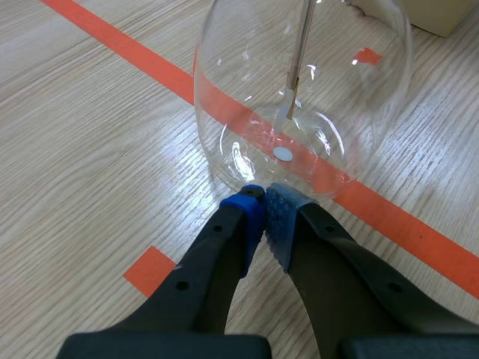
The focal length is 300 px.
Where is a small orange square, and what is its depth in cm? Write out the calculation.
Location: (150, 269)
Endpoints: (135, 286), (163, 254)
Apparent size = √((163 - 135)² + (286 - 254)²) = 43 px
Physical size ≈ 1.9 cm
Distance from the camera = focal length × physical size / apparent size = 300 × 1.9 / 43 = 13.3 cm
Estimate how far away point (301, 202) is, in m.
0.103
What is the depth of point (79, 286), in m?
0.139
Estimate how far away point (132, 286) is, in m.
0.139
